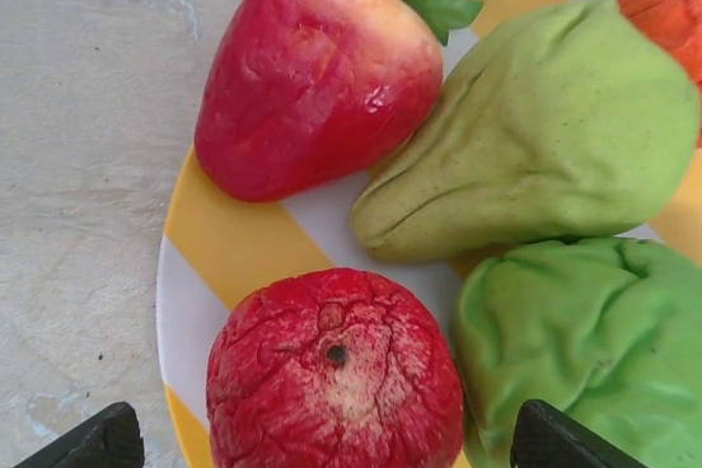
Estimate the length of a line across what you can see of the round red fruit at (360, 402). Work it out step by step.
Physical span ≈ 5.4 cm
Opposite edges: (208, 419), (461, 392)
Span in pixels = √((461 − 208)² + (419 − 392)²) = 254 px
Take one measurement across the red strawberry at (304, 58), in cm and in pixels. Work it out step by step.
Physical span ≈ 5.7 cm
Opposite edges: (230, 24), (426, 116)
Span in pixels = √((426 − 230)² + (116 − 24)²) = 217 px
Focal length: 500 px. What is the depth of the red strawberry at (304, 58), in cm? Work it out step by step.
Distance from the camera = focal length × physical span / span in pixels = 500 × 5.7 / 217 = 13.1 cm
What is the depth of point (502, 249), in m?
0.147
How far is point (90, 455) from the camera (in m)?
0.079
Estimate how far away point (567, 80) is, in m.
0.112
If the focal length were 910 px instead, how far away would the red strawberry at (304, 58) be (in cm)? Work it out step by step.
Distance from the camera = focal length × physical span / span in pixels = 910 × 5.7 / 217 = 23.9 cm
